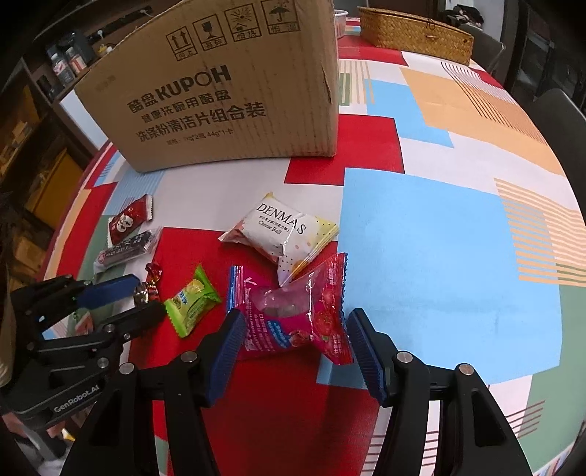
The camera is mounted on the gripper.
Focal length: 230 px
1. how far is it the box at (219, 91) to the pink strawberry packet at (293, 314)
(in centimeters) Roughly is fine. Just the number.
15
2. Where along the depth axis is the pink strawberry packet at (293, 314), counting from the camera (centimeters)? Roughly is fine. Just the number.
11
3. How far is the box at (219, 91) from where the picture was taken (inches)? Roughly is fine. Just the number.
5
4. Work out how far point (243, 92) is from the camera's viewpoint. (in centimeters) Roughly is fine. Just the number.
12
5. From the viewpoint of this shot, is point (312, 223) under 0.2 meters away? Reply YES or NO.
YES
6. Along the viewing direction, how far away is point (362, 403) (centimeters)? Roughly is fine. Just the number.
10
